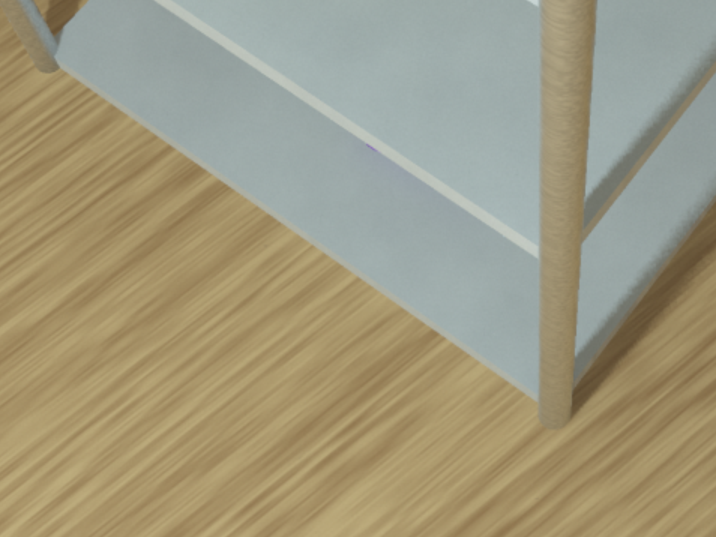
how much deeper in the frame is the surface at (374, 185) than the surface at (544, 140)
[inches] Answer in JSON. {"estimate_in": 10.4}
What's the camera depth reading for the surface at (568, 317)? [inches] Answer in JSON. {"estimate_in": 20.5}
what depth is the surface at (374, 270) at
[inches] Answer in JSON. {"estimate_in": 25.9}
how far away is the surface at (374, 185) from the surface at (544, 140)
[inches] Answer in JSON. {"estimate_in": 10.5}
What distance separates the surface at (632, 255) from the surface at (281, 185)? [inches] Answer in JSON. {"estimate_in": 5.7}
Looking at this photo, what's the depth of the surface at (632, 255)? [inches] Answer in JSON. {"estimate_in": 25.5}
